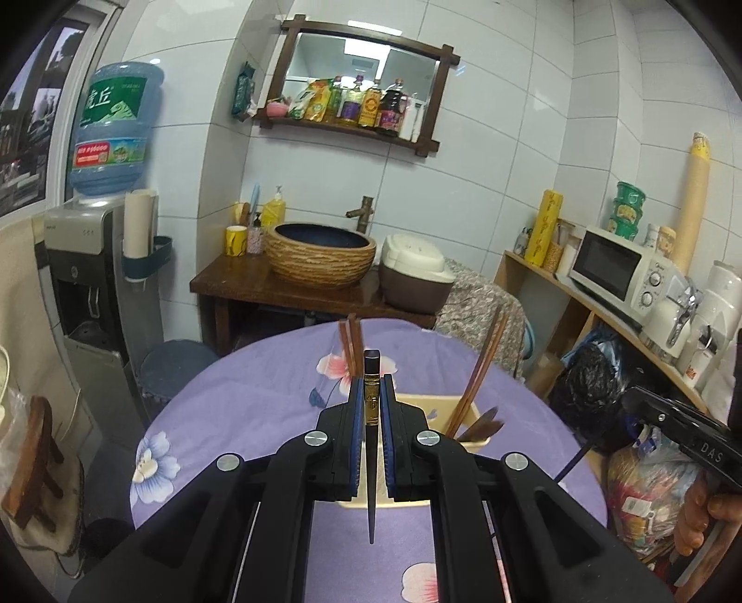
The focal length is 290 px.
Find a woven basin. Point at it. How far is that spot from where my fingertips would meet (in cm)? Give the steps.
Where the fingertips would meet: pixel (371, 385), depth ~ 13.1 cm
Woven basin: pixel (307, 254), depth ~ 78.6 cm
Forward = object depth - fingertip depth = 78.6 - 13.1 = 65.5 cm
Right of the fingertips ~ -18.2 cm
Down from the fingertips ~ -19.6 cm
Straight-line distance = sqrt(forward**2 + right**2 + down**2) = sqrt(65.5**2 + (-18.2)**2 + (-19.6)**2) = 70.8 cm
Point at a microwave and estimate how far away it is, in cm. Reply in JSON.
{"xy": [614, 277], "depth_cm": 74.6}
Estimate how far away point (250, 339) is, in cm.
98.5
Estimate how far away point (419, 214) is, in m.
1.197
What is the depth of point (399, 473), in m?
0.066
